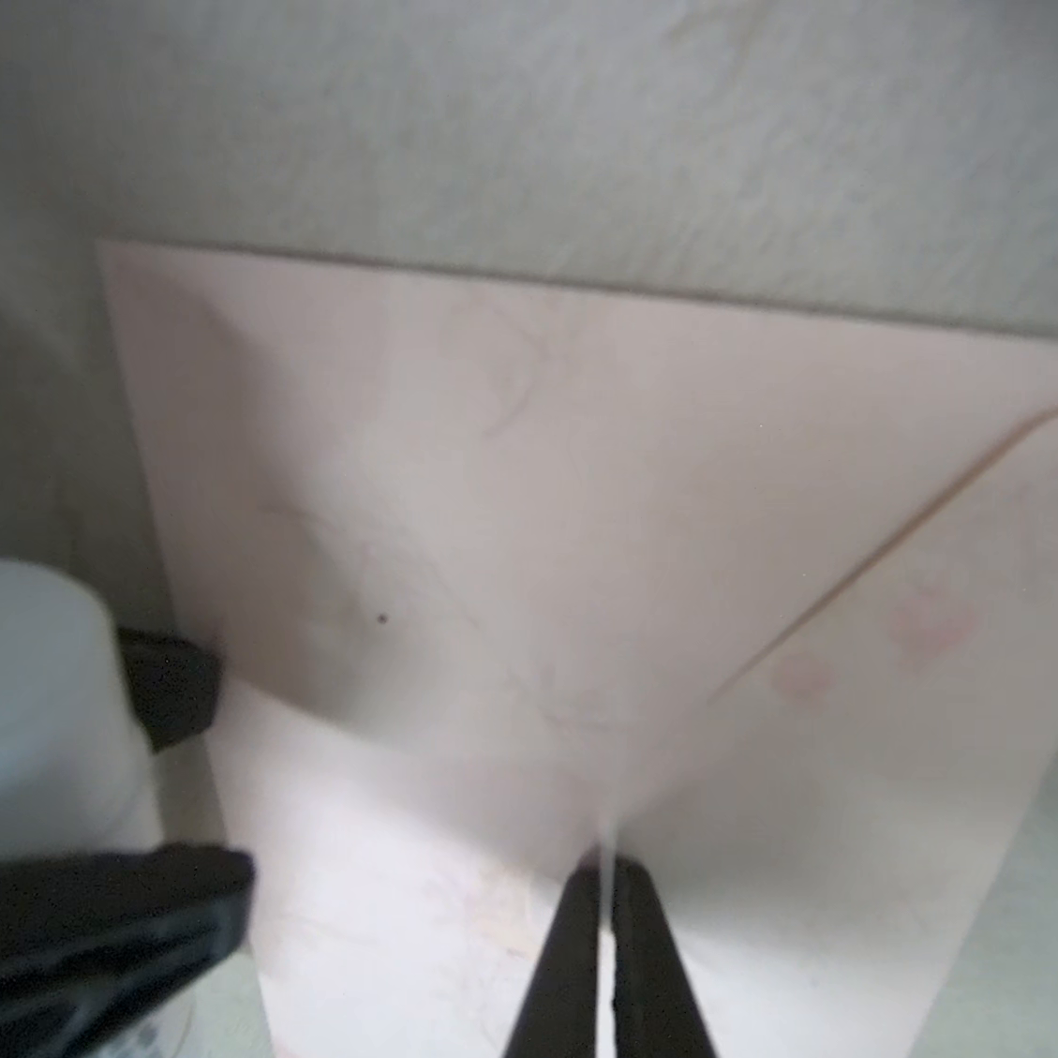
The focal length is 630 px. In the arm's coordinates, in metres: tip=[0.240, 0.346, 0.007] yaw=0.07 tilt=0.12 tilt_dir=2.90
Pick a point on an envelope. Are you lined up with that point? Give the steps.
Envelope: pixel (688, 579)
Where the gripper would land: (599, 916)
Gap right in the picture ~ 0.010 m
Gap up in the picture ~ 0.055 m
Picture right, in the arm's axes = (cos(yaw), sin(yaw)) = (cos(0.07), sin(0.07)) = (0.998, 0.070)
Picture up, in the arm's axes = (-sin(yaw), cos(yaw)) = (-0.070, 0.998)
Move = gap right * picture right + gap up * picture up = 0.010 * (0.998, 0.070) + 0.055 * (-0.070, 0.998) = (0.006, 0.056) m
Target = tip + move = (0.240, 0.346) + (0.006, 0.056) = (0.246, 0.402) m
Length of the move = sqrt(0.006**2 + 0.056**2) = 0.056 m
Lined up (within 0.02 m)? 0.056 >= 0.02, so no
